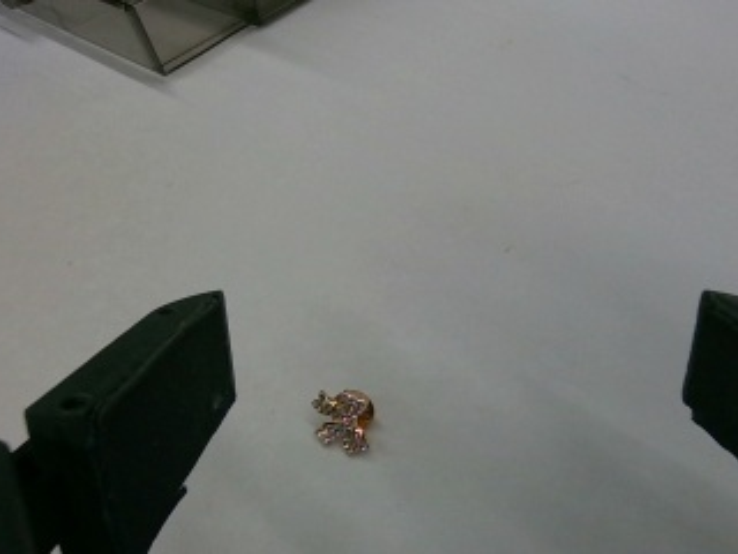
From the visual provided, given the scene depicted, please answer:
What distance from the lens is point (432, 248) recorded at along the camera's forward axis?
0.162 m

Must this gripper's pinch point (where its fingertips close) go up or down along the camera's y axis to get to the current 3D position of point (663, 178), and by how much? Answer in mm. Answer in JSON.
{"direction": "up", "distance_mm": 42}

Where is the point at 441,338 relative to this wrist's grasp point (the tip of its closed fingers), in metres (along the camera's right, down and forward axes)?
(0.002, 0.011, 0.030)

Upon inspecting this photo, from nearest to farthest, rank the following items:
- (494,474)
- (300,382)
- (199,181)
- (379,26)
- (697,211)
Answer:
(494,474)
(300,382)
(697,211)
(199,181)
(379,26)

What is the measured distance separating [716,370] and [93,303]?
0.540 feet

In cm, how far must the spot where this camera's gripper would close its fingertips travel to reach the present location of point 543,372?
3.9

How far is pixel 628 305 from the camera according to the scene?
14.1 cm

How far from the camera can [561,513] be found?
0.361ft

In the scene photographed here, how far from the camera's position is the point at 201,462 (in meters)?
0.127

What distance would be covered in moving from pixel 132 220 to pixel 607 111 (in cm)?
18.6

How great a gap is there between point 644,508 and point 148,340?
10.9cm

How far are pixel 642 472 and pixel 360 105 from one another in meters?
0.169

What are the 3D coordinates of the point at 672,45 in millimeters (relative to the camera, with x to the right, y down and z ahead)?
(142, -109, 221)

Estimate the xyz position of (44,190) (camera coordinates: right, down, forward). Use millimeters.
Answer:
(-120, -32, 198)

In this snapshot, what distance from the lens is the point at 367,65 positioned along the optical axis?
23.1cm

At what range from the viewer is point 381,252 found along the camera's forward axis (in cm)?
16.2

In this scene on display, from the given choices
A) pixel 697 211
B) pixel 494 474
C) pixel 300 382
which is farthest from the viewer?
pixel 697 211

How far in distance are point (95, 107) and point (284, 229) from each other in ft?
0.400

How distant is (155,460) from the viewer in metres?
0.069

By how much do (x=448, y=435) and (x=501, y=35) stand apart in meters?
0.199

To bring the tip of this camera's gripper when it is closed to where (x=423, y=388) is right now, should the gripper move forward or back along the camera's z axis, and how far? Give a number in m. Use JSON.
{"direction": "forward", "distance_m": 0.021}

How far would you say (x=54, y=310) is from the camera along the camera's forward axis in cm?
16.2

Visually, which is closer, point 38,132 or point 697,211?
point 697,211

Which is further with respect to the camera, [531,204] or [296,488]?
[531,204]

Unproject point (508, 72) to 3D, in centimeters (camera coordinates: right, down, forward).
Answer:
(6.3, -9.1, 21.8)

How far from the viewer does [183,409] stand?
7.5 centimetres
